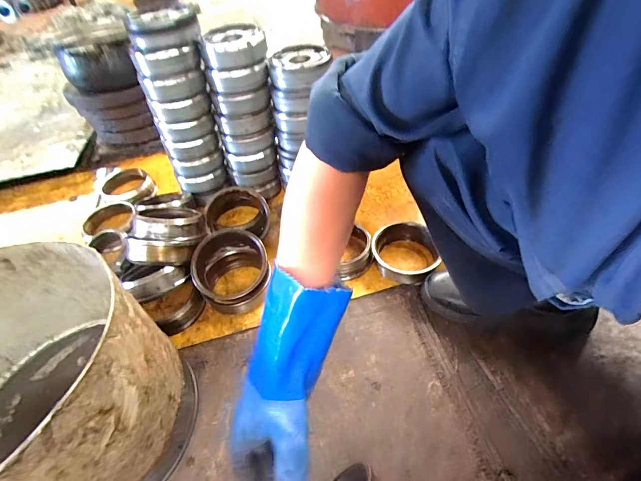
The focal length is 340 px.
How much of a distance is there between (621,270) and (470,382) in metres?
0.373

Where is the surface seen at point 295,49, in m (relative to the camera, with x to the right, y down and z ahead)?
(-0.049, -0.371, 0.657)

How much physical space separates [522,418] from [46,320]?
0.693 m

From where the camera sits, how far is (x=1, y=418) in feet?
1.444

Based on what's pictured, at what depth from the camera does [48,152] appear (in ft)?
3.343

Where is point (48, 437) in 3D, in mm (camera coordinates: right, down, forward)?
(-208, 150, 259)

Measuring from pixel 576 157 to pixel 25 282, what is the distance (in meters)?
0.591

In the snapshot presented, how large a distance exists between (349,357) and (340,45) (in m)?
1.135

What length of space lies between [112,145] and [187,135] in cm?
46.9

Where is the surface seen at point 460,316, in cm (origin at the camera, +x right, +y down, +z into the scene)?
(23.3, 12.6, 56.6)

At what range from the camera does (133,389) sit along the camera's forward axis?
1.110 feet

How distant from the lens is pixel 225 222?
0.800 meters

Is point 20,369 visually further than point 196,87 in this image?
No

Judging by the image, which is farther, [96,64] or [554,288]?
[96,64]

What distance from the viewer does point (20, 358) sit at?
0.480m

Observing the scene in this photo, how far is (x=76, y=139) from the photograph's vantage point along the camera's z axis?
1.099 metres

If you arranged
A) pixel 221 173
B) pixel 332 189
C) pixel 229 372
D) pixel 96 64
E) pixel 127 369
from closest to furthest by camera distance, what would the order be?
pixel 332 189
pixel 127 369
pixel 229 372
pixel 221 173
pixel 96 64

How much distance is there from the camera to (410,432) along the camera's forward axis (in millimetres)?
476

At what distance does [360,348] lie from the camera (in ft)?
1.867

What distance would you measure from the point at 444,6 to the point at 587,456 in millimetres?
552

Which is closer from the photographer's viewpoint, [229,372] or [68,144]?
[229,372]

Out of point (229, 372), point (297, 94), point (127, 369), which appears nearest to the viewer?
point (127, 369)

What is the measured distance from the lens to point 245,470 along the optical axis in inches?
13.77
